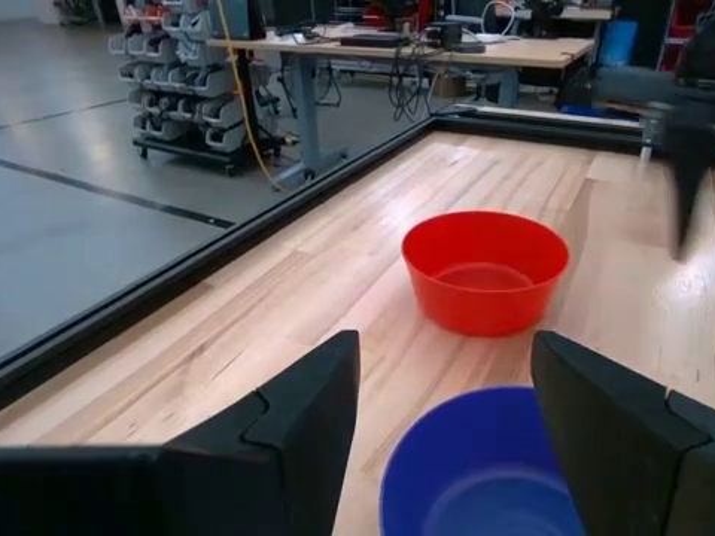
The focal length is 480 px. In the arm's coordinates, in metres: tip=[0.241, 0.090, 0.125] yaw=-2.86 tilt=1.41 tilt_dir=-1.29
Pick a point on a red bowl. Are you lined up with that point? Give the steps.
Red bowl: pixel (487, 259)
Going straight down, the gripper lands: below the image
Offset right in the image: about 0.058 m
Offset up in the image: about 0.274 m
Image right, in the arm's axes = (cos(yaw), sin(yaw)) = (cos(-2.86), sin(-2.86)) = (-0.961, -0.278)
Image up, in the arm's axes = (-sin(yaw), cos(yaw)) = (0.278, -0.961)
Move = offset right * image right + offset up * image up = 0.058 * (-0.961, -0.278) + 0.274 * (0.278, -0.961) = (0.020, -0.279) m
Goal = tip + move = (0.241, 0.090) + (0.020, -0.279) = (0.261, -0.189) m
Length of the move = sqrt(0.020^2 + (-0.279)^2) = 0.280 m
Lined up (within 0.02 m)? 0.280 >= 0.02, so no
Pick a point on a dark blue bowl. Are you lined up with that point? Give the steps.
Dark blue bowl: pixel (475, 483)
Going straight down, the gripper lands: below the image
Offset right in the image: about 0.024 m
Offset up in the image: about 0.069 m
Image right, in the arm's axes = (cos(yaw), sin(yaw)) = (cos(-2.86), sin(-2.86)) = (-0.961, -0.278)
Image up, in the arm's axes = (-sin(yaw), cos(yaw)) = (0.278, -0.961)
Move = offset right * image right + offset up * image up = 0.024 * (-0.961, -0.278) + 0.069 * (0.278, -0.961) = (-0.004, -0.073) m
Goal = tip + move = (0.241, 0.090) + (-0.004, -0.073) = (0.237, 0.017) m
Length of the move = sqrt((-0.004)^2 + (-0.073)^2) = 0.073 m
Lined up (within 0.02 m)? 0.073 >= 0.02, so no
